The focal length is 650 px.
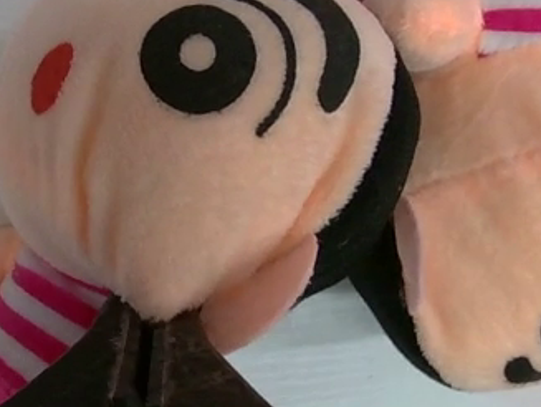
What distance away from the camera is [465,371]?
0.18 metres

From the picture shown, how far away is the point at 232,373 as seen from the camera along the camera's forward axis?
0.09 metres

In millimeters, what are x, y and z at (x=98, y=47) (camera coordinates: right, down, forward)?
(-31, -28, 116)

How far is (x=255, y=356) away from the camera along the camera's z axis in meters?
0.10

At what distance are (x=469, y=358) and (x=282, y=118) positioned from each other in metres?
0.10

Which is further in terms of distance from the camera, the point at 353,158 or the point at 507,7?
the point at 507,7

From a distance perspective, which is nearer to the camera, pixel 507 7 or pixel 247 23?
pixel 247 23

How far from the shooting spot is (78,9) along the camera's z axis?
0.12m

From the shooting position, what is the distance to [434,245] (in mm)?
165

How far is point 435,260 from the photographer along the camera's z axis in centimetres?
16.5

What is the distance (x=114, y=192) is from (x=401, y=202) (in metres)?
0.09

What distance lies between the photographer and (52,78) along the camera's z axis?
0.383 ft

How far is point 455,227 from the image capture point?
164mm

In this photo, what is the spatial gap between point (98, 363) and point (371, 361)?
0.19 m

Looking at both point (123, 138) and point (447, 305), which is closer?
point (123, 138)

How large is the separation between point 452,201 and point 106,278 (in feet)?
0.30

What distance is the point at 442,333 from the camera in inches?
6.74

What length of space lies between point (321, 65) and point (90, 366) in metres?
0.07

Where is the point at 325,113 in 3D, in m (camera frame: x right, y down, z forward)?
(0.009, -0.016, 0.117)

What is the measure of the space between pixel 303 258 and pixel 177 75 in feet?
0.13

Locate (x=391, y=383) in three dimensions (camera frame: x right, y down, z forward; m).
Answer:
(0.048, 0.072, 0.266)
